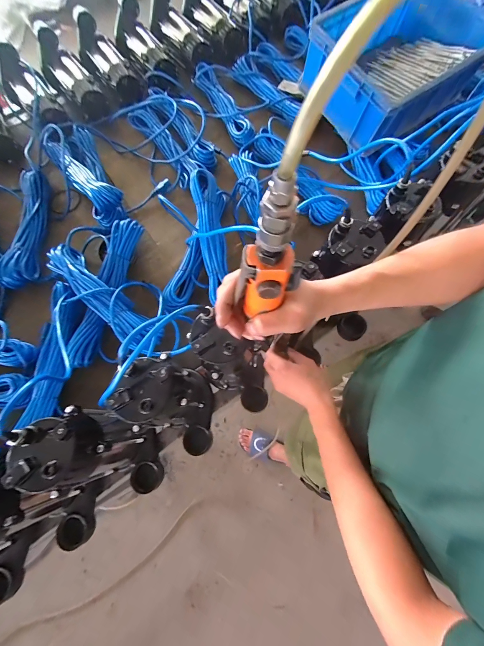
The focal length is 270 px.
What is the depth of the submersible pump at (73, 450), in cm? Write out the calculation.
Edge pixels: (7, 452), (159, 451)
True size ≈ 24.0 cm
Size in the image = √((159 − 7)² + (452 − 451)²) = 152 px
Depth = focal length × true size ÷ size in the image = 270 × 24.0 ÷ 152 = 42.6 cm
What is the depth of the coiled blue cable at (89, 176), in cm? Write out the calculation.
Edge pixels: (51, 124), (123, 219)
True size ≈ 31.7 cm
Size in the image = √((123 − 51)² + (219 − 124)²) = 119 px
Depth = focal length × true size ÷ size in the image = 270 × 31.7 ÷ 119 = 71.9 cm
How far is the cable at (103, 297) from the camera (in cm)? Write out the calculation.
Edge pixels: (52, 248), (141, 340)
True size ≈ 28.5 cm
Size in the image = √((141 − 52)² + (340 − 248)²) = 128 px
Depth = focal length × true size ÷ size in the image = 270 × 28.5 ÷ 128 = 60.1 cm
